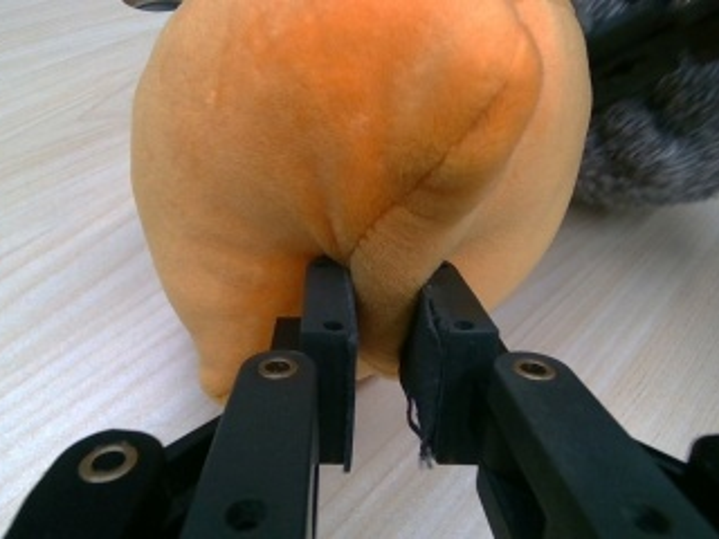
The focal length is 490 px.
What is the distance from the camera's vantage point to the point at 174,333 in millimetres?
169

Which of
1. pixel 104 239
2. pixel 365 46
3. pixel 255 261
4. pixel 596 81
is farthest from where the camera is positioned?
pixel 104 239

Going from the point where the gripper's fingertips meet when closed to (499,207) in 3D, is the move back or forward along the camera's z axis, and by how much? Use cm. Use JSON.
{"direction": "back", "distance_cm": 2.5}

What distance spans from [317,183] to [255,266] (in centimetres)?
2.4

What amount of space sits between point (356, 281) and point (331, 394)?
2.2cm

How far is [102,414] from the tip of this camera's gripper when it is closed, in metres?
0.10

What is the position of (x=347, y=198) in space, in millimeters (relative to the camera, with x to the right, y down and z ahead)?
(-2, -11, 77)

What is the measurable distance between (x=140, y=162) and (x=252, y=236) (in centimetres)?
2.6

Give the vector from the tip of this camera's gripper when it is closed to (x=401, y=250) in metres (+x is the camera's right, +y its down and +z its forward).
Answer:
(0.003, -0.011, -0.032)

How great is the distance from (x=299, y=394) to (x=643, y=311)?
18.7 centimetres

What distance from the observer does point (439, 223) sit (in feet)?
0.26

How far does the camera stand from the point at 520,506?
67mm

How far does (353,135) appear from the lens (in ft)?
0.23

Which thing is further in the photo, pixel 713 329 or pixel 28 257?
pixel 713 329

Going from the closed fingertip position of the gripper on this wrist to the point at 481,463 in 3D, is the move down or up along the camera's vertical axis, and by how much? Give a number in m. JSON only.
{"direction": "down", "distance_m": 0.023}

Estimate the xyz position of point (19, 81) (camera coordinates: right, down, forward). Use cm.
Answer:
(-17.2, -9.5, 23.6)

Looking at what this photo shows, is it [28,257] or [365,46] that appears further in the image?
[28,257]

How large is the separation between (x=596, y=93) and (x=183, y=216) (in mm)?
143

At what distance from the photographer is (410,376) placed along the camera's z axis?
91 millimetres

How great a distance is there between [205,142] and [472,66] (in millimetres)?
42

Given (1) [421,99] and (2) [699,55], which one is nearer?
(1) [421,99]

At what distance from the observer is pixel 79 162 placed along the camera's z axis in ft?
0.69

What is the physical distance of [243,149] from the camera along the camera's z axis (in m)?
0.07

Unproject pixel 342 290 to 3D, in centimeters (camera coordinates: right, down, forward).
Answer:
(-0.3, 0.4, 8.3)

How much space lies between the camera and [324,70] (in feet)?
0.22

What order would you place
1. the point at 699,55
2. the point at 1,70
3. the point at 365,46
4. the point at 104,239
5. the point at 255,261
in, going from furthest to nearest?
the point at 1,70
the point at 104,239
the point at 699,55
the point at 255,261
the point at 365,46

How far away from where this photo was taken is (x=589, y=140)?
0.18 metres
